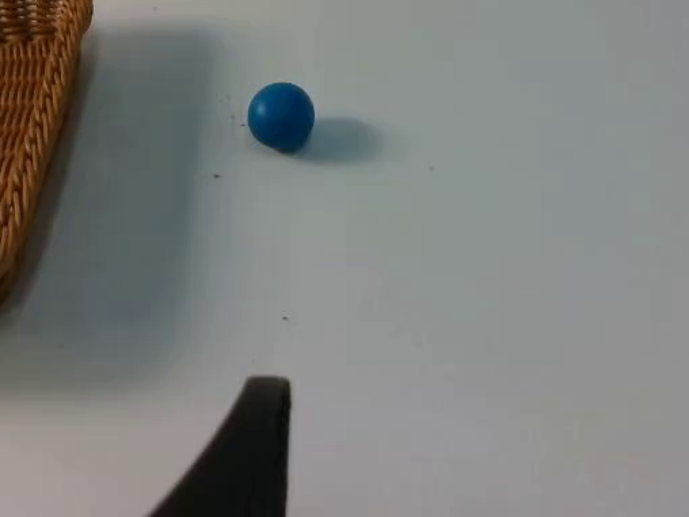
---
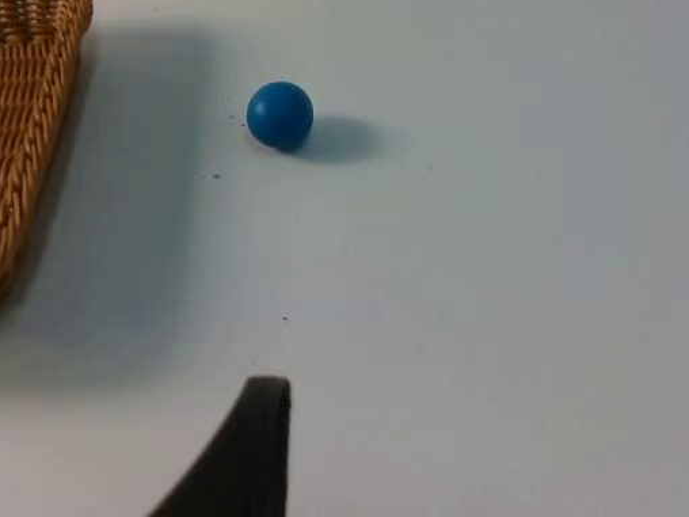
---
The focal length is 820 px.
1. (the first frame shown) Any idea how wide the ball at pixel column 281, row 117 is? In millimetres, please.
The span of the ball at pixel column 281, row 117 from edge to edge is 42 millimeters.
